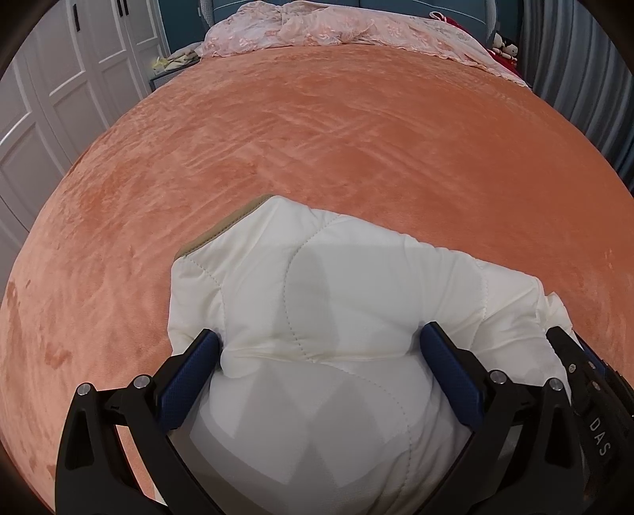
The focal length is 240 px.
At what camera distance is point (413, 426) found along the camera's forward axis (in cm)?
7.5

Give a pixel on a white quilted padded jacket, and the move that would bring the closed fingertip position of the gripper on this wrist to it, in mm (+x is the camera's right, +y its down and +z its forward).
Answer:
(337,269), offset (9, -29, -23)

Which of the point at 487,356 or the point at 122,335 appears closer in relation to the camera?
the point at 487,356

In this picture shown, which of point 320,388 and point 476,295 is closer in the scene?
point 320,388

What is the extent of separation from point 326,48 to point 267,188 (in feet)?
2.848

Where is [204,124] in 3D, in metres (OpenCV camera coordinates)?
(-0.168, -0.201, 0.298)

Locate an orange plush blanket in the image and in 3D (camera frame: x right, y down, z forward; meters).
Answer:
(317, 138), at (0.000, -0.129, 0.242)

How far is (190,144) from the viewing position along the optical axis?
0.866 ft

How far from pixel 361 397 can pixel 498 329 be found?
84 mm

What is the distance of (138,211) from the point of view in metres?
0.200

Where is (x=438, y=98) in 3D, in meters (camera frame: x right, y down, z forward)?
(0.220, -0.289, 0.333)

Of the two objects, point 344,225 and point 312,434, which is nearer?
point 312,434

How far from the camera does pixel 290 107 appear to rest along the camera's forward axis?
0.989ft

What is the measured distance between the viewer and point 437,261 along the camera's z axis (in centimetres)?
11.8

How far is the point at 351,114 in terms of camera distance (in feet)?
0.912

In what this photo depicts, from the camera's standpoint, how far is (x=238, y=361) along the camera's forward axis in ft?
0.301

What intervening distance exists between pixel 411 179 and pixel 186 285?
19.5 cm

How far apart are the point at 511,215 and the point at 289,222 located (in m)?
0.206

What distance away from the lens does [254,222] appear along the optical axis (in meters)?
0.118
